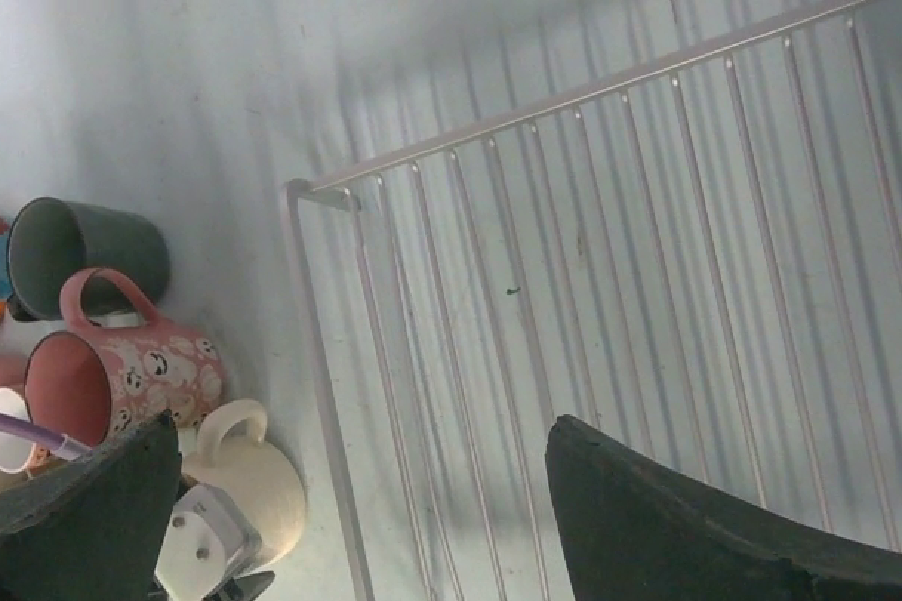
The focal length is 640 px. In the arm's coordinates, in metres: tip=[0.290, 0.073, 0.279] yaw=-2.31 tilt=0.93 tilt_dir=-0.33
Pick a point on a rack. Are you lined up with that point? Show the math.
Rack: at (670, 258)
Spot straight below the gripper: (572, 355)
Gap right in the image: about 0.052 m
Gap up in the image: about 0.057 m
Image right, in the arm's axes = (cos(yaw), sin(yaw)) = (cos(-2.31), sin(-2.31)) = (-0.674, -0.739)
Image up, in the arm's axes = (-sin(yaw), cos(yaw)) = (0.739, -0.674)
Move = gap right * image right + gap up * image up = 0.052 * (-0.674, -0.739) + 0.057 * (0.739, -0.674) = (0.007, -0.077) m
New position = tip + move = (0.290, 0.073) + (0.007, -0.077) = (0.297, -0.004) m
Length of the move = sqrt(0.007^2 + (-0.077)^2) = 0.077 m
Lined up (within 0.02 m)? 0.077 >= 0.02, so no
